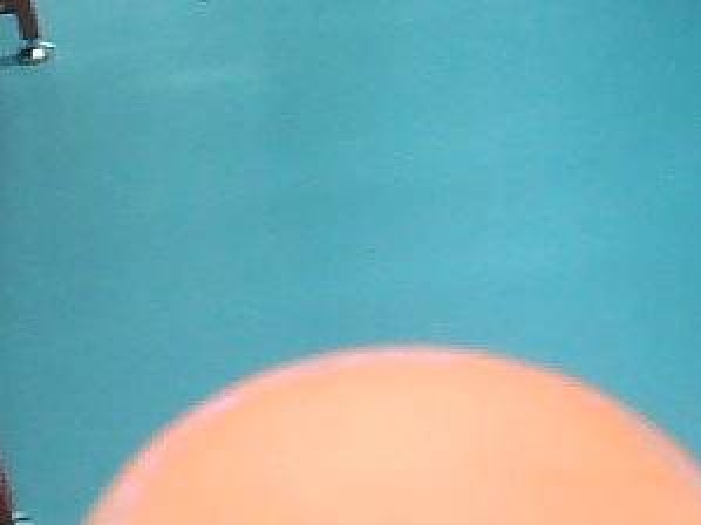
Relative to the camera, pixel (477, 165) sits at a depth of 6.9 feet.
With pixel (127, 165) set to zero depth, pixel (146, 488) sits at -6.7 feet.
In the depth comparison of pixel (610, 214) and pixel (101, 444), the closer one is pixel (101, 444).
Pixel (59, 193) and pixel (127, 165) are 0.4 feet apart.
